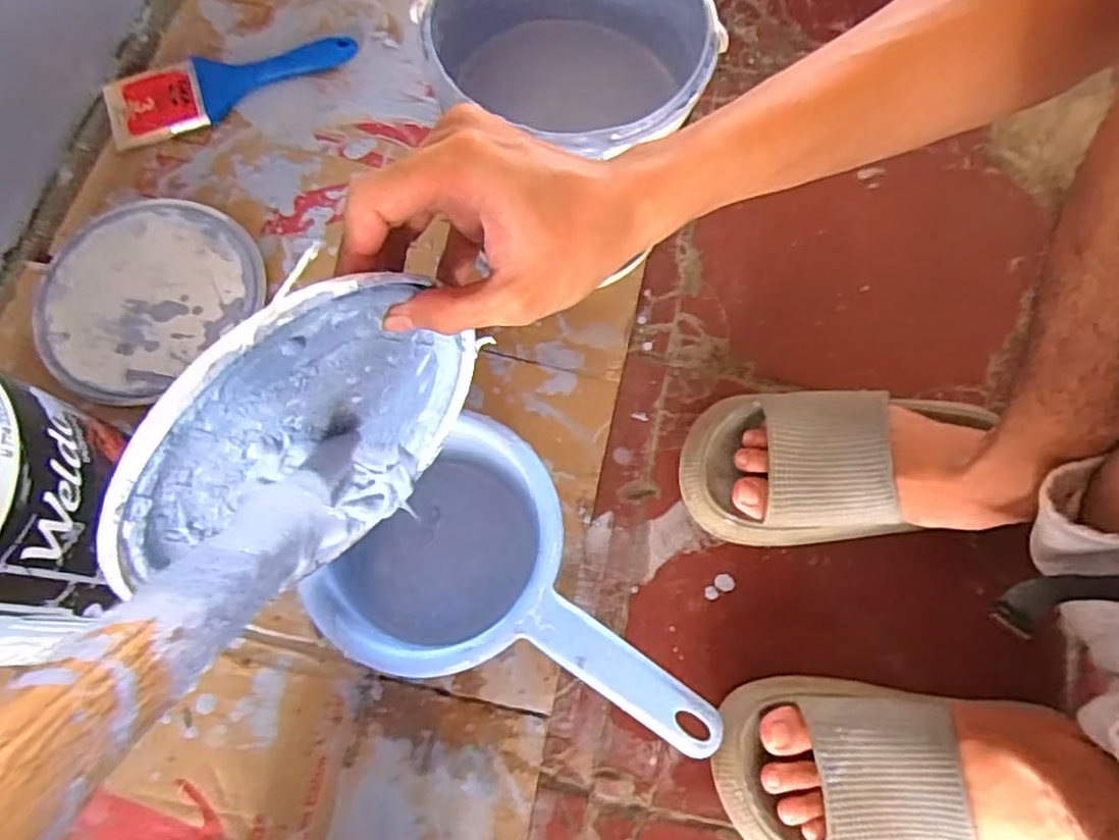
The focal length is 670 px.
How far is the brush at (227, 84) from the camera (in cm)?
60.0
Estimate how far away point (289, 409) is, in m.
0.273
